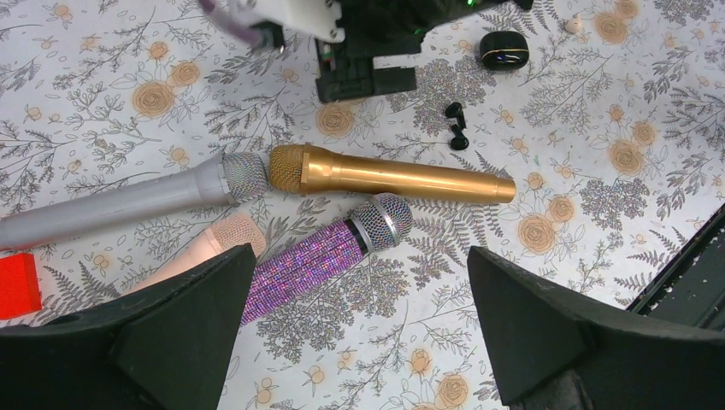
If the gold microphone switched sides relative to the gripper, would it end up on the camera's left? Answer: no
Which side of the red block @ column 19, row 277, right or left in the camera view, faces away from the gold microphone? Answer: left
If the image were flipped top to bottom before planning, on which side, right or left, would the red block @ column 19, row 277 appear? Answer: left
